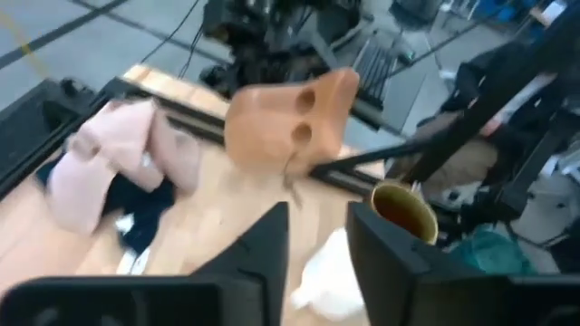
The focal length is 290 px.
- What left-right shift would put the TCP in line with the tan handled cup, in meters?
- 0.141 m to the right.
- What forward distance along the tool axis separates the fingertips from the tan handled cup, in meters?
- 0.285 m.
